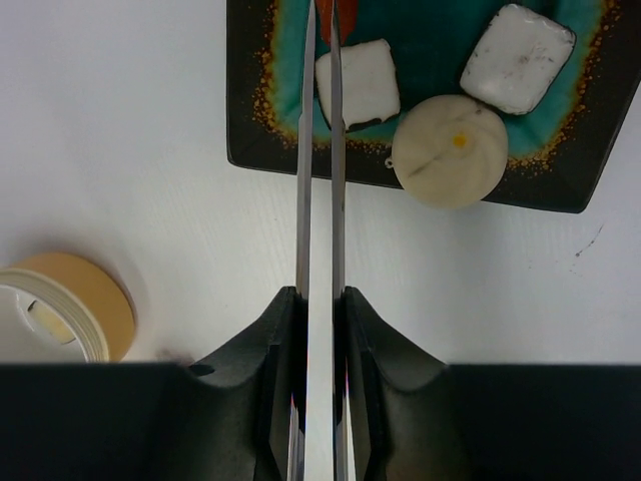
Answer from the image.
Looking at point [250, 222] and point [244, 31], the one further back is point [250, 222].
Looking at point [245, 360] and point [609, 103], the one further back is point [609, 103].
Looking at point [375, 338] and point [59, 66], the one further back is point [59, 66].
